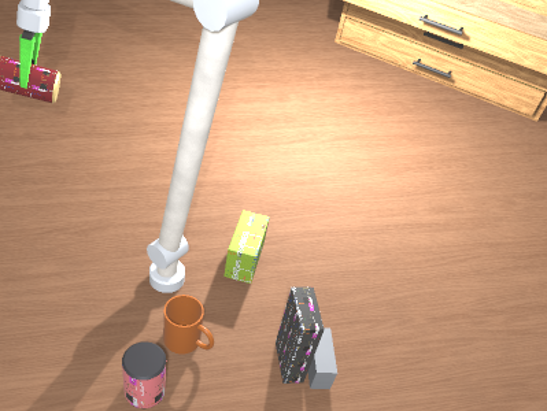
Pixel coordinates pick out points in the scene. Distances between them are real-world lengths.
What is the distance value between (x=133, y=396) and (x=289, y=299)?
1.051 feet

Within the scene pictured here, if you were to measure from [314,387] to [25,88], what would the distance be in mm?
814

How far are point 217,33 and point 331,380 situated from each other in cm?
64.3

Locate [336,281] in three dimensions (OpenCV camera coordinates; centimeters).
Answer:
(13.7, 16.7, 127.8)

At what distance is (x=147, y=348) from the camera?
3.137ft

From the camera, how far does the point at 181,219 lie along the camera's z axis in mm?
1041

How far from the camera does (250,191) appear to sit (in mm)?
1449

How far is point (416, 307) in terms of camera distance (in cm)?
126.0

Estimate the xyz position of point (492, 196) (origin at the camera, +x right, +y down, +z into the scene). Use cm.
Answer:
(56.8, -2.0, 157.5)

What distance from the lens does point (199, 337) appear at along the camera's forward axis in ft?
3.554

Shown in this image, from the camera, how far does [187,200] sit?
1002 mm

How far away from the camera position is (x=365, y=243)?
1378 mm

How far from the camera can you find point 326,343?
1.084m

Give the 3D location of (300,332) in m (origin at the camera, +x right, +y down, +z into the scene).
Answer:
(0.046, 0.210, 0.956)

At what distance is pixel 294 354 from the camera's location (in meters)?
1.003
